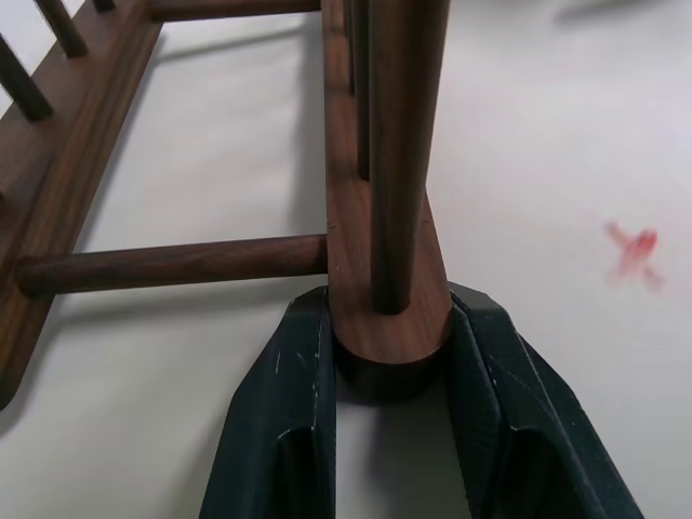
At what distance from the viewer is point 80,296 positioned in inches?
4.66

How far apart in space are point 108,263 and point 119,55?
0.101 meters

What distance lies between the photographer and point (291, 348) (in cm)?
6.9

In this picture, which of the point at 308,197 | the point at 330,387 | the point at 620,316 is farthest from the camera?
the point at 308,197

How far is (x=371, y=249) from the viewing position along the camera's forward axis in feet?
0.247

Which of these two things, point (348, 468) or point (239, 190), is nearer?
point (348, 468)

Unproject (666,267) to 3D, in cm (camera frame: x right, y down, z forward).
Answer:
(8.0, 0.2, 10.5)

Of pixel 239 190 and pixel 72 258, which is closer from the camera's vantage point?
pixel 72 258

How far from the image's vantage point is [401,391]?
0.083m

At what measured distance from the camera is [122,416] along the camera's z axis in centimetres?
9.6

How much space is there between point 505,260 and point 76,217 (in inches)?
4.69

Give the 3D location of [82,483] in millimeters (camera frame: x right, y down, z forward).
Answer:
(-55, 47, 88)

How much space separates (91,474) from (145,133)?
4.99 inches

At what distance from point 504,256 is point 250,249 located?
0.065 meters

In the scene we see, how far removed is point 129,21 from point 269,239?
5.42 inches

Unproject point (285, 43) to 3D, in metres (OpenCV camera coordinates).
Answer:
(-0.027, -0.099, 0.193)

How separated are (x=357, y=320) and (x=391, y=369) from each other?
0.036 feet

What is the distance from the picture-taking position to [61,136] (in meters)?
0.125

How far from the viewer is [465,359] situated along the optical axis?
0.073 meters

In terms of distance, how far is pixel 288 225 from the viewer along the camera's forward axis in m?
0.126

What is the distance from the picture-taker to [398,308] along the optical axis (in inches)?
3.14

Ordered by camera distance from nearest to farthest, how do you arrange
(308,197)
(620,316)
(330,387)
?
(330,387) → (620,316) → (308,197)

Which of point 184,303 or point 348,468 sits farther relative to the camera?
point 184,303
